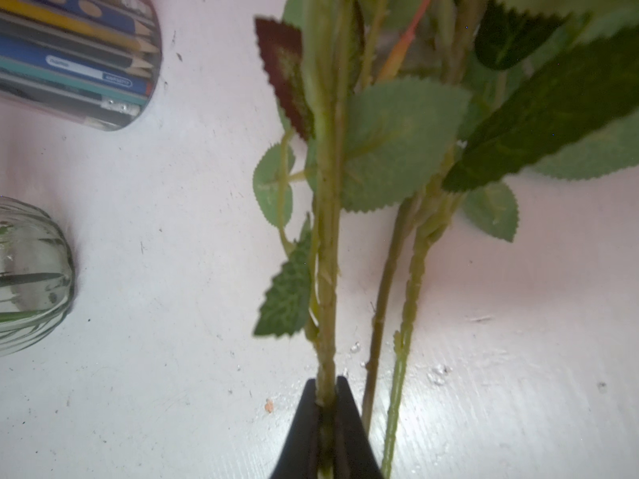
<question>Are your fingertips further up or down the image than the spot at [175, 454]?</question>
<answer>The fingertips are further up in the image.</answer>
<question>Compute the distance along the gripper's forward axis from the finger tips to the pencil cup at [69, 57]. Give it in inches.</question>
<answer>Roughly 3in ahead of the tips.</answer>
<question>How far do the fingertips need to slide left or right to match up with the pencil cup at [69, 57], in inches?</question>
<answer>About 5in left.</answer>
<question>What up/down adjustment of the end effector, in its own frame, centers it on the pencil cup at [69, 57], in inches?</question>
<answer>It's 4in up in the gripper's frame.</answer>
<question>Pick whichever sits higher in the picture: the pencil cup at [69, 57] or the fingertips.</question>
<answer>In the picture, the pencil cup at [69, 57] appears higher than the fingertips.</answer>
